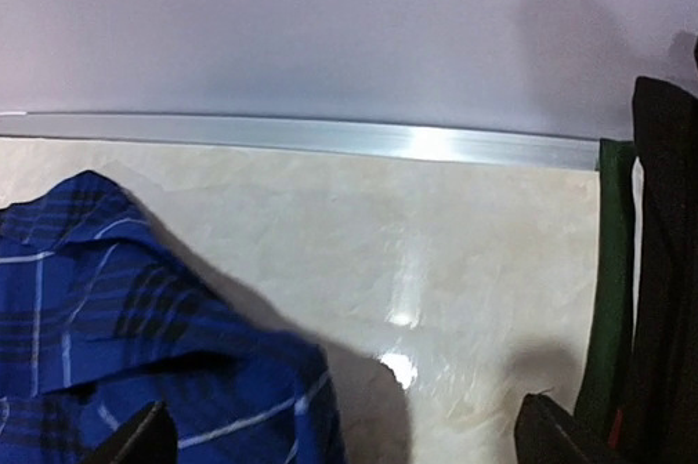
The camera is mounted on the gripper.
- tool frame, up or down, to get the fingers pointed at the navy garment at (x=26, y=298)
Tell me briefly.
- You'd move down.
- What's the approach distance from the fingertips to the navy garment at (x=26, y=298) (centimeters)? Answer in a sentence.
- The forward distance from the fingertips along the gripper's pointing direction to the navy garment at (x=26, y=298) is 13.6 centimeters.
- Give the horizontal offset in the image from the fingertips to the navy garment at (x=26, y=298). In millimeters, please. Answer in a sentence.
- The left/right gap between the gripper fingers and the navy garment at (x=26, y=298) measures 201 millimeters to the left.
